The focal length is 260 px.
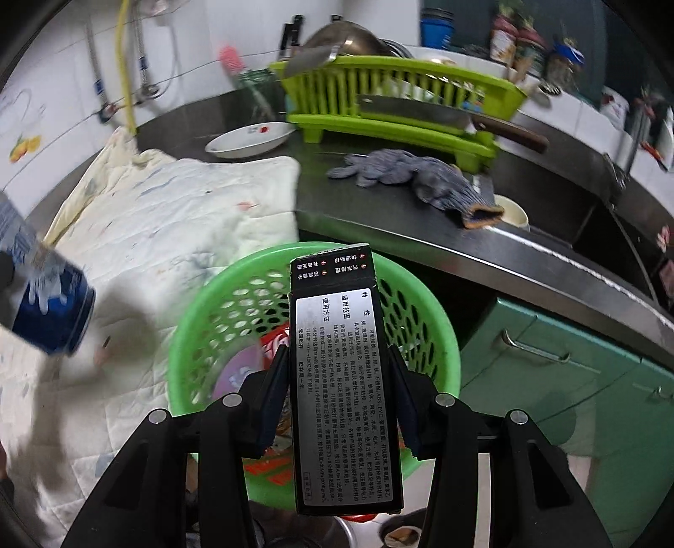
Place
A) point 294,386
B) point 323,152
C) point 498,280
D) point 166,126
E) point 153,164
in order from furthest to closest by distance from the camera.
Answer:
point 166,126 > point 153,164 > point 323,152 > point 498,280 > point 294,386

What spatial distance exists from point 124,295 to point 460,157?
508 mm

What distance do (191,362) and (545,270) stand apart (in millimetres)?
400

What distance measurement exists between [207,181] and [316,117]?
0.721 ft

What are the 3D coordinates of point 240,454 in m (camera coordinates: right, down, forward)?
(-0.028, 0.050, 0.062)

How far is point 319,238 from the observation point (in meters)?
0.32

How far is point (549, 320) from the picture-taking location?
0.24 metres

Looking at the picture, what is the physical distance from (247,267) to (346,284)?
7.69 inches

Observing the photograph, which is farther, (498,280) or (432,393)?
(498,280)

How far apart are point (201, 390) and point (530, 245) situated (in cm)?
41.0

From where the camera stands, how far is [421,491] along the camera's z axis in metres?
0.64

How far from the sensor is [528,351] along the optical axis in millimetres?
263

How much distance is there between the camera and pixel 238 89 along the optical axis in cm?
52.6

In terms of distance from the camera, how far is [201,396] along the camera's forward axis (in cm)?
21.7

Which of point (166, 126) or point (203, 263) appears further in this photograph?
point (166, 126)

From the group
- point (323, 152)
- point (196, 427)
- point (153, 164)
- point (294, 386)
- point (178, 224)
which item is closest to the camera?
point (196, 427)

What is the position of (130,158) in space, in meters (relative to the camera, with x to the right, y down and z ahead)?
(-0.507, -0.318, 0.429)

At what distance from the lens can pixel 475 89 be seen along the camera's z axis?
10.04 inches

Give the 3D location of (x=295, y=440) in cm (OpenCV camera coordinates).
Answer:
(-1.6, 6.0, 8.8)

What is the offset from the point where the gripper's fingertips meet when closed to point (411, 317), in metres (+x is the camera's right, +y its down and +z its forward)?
(0.080, -0.004, 0.140)

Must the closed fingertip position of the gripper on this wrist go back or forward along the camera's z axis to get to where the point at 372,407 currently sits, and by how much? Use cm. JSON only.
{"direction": "back", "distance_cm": 3.7}

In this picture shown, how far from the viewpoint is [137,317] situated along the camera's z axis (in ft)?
0.66

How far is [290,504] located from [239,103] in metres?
0.82

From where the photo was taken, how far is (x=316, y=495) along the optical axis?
2.88 inches

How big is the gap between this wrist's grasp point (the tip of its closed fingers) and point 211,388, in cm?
18.5

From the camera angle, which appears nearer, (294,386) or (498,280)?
(294,386)

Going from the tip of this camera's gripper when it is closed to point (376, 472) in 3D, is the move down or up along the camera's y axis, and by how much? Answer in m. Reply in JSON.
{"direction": "down", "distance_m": 0.031}
